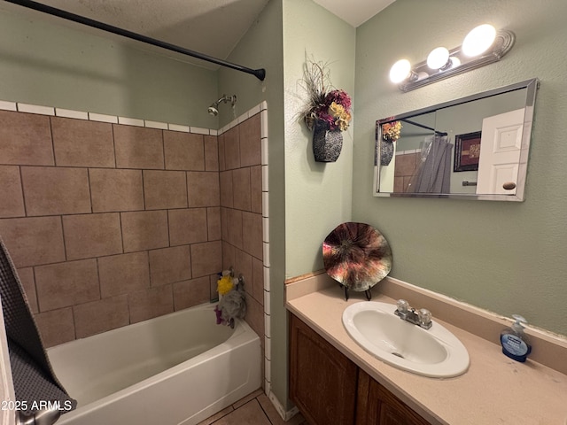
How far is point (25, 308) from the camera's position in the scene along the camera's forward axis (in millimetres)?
465

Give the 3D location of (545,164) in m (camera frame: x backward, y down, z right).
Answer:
(-0.75, -0.16, 0.89)

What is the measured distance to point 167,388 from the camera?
1154 mm

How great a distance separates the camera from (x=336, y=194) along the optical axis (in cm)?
133

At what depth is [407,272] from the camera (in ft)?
3.79

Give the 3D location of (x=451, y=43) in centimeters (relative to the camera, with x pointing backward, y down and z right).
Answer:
(-95, -72, 72)

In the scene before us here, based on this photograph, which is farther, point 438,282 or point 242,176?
point 242,176

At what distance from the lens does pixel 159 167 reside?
159 centimetres

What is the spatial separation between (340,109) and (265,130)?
1.32 ft

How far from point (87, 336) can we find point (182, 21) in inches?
80.9

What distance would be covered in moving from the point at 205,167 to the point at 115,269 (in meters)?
0.95

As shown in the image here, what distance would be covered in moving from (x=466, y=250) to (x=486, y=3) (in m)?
0.96

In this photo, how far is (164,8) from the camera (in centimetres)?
117

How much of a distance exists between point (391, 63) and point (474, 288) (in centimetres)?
115

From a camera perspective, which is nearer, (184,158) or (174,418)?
(174,418)

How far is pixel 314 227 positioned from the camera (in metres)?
1.26

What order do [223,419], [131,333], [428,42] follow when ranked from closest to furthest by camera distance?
1. [428,42]
2. [223,419]
3. [131,333]

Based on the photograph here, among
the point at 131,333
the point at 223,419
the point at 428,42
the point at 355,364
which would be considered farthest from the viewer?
the point at 131,333

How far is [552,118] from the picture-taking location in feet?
2.42

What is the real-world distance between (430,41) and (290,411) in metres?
2.05

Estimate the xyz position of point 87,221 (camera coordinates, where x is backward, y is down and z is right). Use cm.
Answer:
(-140, 6, -124)

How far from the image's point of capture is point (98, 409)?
1.00m

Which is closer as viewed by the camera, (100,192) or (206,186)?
(100,192)
